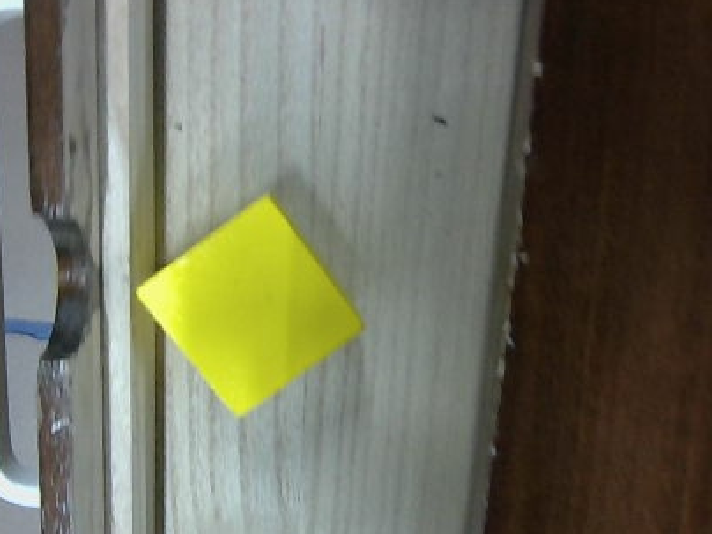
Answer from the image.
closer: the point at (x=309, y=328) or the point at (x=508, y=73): The point at (x=309, y=328)
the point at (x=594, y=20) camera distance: 20.0 centimeters
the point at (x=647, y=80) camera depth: 20.4 centimeters
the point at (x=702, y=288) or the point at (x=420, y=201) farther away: The point at (x=420, y=201)
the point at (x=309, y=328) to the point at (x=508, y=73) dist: 11.5 centimeters
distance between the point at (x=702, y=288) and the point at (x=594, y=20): 7.2 centimeters
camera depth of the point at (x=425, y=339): 29.8 centimeters
